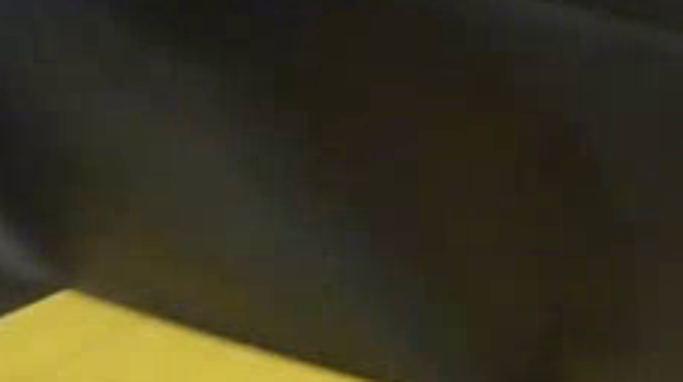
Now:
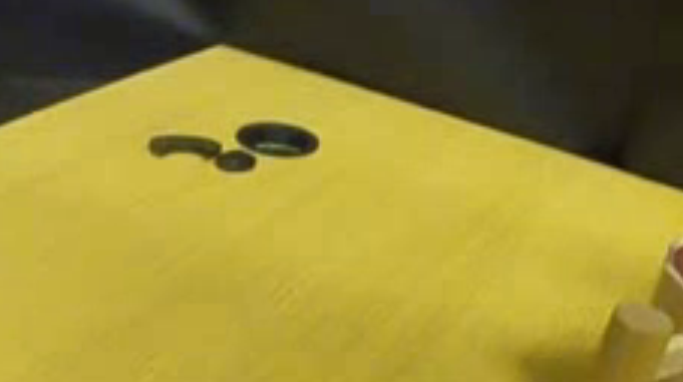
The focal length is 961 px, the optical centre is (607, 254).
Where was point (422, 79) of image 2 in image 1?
[292, 330]
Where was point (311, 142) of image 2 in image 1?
out of view
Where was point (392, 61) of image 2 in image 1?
[254, 309]
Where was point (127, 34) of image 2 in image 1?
out of view
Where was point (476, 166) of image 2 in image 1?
out of view
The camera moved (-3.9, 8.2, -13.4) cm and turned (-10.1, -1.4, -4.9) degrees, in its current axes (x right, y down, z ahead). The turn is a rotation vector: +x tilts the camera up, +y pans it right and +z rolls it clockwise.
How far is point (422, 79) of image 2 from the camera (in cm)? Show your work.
Match in image 1: (292, 330)
Lens distortion: too large to triangulate
Depth ≈ 67.5 cm
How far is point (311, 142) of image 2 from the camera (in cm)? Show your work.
Match in image 1: out of view, so can't triangulate
Depth ≈ 59.6 cm
